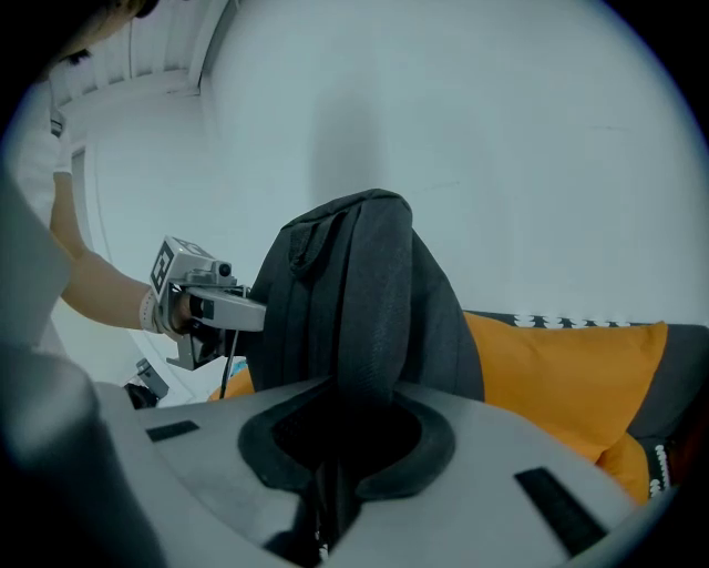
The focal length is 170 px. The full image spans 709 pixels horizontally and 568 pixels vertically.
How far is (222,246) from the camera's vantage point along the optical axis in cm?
108.6

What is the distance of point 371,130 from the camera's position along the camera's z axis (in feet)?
1.16

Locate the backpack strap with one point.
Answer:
(372, 323)

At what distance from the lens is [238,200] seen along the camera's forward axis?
2.773 ft

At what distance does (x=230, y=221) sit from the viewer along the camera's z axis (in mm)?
964

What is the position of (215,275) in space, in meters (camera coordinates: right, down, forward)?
(-0.189, -0.012, 0.187)

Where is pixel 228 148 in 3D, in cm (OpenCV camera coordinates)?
(-79.5, -85.5, 72.4)

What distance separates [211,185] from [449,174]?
58.67 inches

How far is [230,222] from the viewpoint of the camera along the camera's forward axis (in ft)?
3.17

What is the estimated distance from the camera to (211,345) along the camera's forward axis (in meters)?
0.17

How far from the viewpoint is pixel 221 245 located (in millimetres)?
1082

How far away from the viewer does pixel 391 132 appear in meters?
0.33
